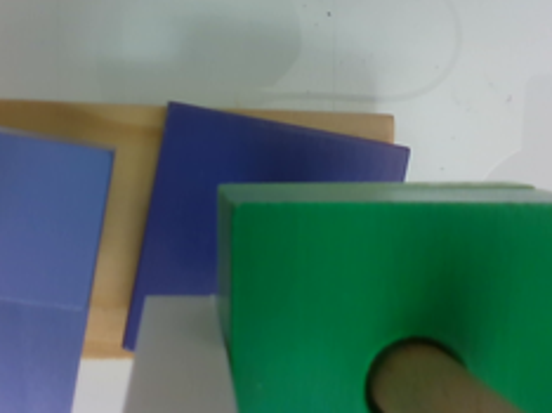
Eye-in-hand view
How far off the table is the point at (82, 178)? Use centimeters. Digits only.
8.9
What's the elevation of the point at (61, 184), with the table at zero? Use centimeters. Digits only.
8.9
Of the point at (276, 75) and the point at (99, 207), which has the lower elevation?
point at (276, 75)
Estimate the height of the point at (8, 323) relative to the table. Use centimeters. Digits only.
8.5
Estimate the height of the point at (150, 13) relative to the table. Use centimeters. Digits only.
0.0
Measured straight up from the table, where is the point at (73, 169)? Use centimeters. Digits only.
8.9
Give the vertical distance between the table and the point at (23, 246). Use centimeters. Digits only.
8.9
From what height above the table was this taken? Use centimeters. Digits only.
26.4
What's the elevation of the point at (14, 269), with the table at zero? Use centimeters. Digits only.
8.9
